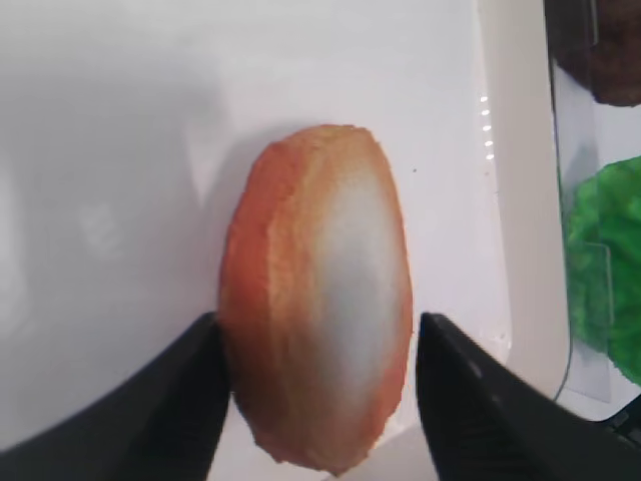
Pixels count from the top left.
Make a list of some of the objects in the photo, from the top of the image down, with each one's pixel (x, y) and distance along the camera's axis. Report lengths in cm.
1. dark brown object: [608, 61], 20.4 cm
2. white plastic tray: [132, 131], 13.7 cm
3. green leafy vegetable: [603, 241], 24.3 cm

